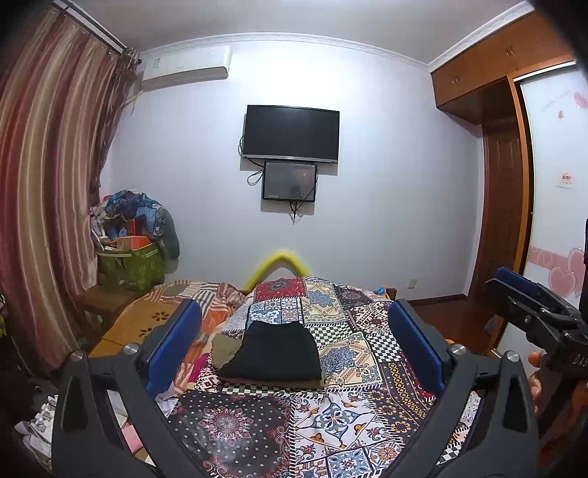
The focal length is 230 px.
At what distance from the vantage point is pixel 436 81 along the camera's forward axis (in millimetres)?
1564

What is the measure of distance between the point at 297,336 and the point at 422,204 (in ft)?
5.799

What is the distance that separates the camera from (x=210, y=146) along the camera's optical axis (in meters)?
1.612

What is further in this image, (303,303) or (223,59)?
(223,59)

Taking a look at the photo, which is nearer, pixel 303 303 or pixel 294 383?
pixel 294 383

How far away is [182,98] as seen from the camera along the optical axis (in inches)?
59.40

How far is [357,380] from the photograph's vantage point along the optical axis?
19.55 inches

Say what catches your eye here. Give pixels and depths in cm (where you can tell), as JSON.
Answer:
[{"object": "air conditioner", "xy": [185, 66], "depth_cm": 133.4}, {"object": "smaller screen", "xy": [289, 181], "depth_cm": 164.5}, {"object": "striped curtain", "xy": [47, 177]}, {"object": "patchwork bedspread", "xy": [352, 415], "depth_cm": 36.1}, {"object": "green bag", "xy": [131, 263], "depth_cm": 127.8}, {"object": "dark television", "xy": [291, 134], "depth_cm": 158.4}]

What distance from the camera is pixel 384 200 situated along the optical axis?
179.4 cm

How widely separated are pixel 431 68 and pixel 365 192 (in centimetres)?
166.2

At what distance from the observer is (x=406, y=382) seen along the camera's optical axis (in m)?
0.463

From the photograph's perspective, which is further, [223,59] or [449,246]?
[449,246]

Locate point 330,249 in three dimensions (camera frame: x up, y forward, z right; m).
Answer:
(-0.087, 1.836, 0.293)

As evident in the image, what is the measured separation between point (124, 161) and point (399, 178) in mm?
2464

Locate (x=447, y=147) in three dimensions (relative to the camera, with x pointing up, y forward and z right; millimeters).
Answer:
(910, 1756, 1518)

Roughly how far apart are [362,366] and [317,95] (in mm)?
1862

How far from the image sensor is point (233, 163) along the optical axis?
165.4 cm

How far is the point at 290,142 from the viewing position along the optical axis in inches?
62.76
